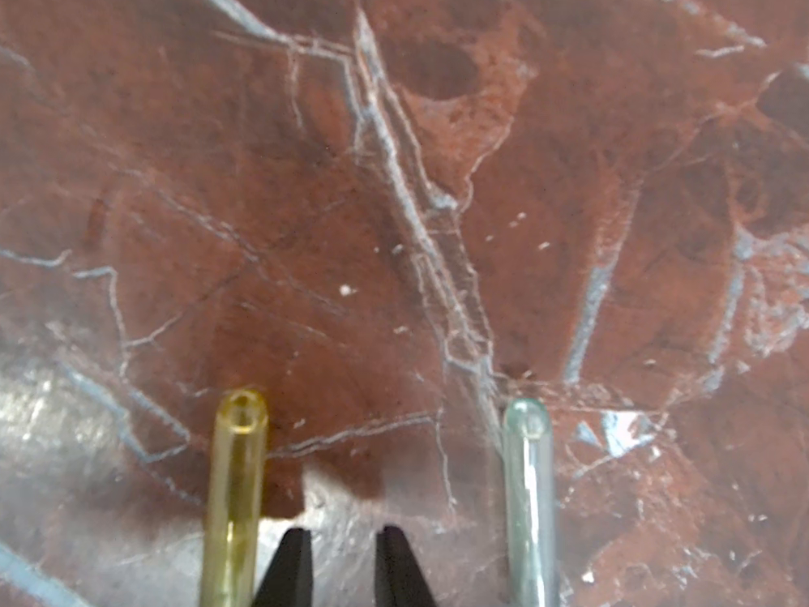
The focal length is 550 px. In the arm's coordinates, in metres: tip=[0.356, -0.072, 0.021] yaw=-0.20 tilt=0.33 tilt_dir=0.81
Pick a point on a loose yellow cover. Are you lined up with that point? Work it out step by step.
Loose yellow cover: at (237, 519)
Where the gripper would land: (333, 516)
Gap right in the image ≈ -0.017 m
Gap up in the image ≈ 0.006 m
Image right, in the arm's axes = (cos(yaw), sin(yaw)) = (cos(-0.20), sin(-0.20)) = (0.980, -0.199)
Image up, in the arm's axes = (-sin(yaw), cos(yaw)) = (0.199, 0.980)
Move = gap right · image right + gap up · image up = -0.017 · (0.980, -0.199) + 0.006 · (0.199, 0.980) = (-0.015, 0.009) m
New position = tip + move = (0.356, -0.072) + (-0.015, 0.009) = (0.341, -0.063) m
Length of the move = √((-0.015)² + 0.009²) = 0.017 m
Lined up (within 0.02 m)? 0.017 < 0.02, so yes
